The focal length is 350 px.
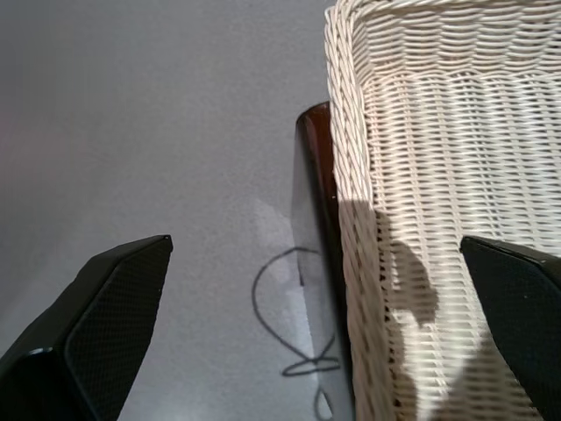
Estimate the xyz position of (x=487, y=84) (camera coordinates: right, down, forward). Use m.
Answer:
(0.155, -0.094, 0.249)

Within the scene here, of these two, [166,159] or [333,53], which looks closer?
[333,53]

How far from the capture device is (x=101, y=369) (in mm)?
71

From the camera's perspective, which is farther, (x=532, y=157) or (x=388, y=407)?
(x=532, y=157)

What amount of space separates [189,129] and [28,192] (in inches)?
16.23

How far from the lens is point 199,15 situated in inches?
29.81

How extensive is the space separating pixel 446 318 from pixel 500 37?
189 millimetres

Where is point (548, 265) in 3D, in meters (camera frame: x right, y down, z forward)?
(0.061, 0.012, 0.076)

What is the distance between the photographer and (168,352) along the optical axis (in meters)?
0.630

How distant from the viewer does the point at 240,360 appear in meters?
0.600

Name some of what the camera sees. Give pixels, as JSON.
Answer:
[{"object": "dark stand", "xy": [316, 219]}]

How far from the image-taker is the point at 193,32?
29.61 inches

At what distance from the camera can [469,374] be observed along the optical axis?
212mm

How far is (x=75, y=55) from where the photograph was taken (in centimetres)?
82.0

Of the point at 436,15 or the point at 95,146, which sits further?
the point at 95,146

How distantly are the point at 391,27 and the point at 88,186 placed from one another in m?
0.710

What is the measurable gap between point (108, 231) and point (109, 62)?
0.400m

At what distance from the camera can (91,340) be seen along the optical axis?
6.9cm
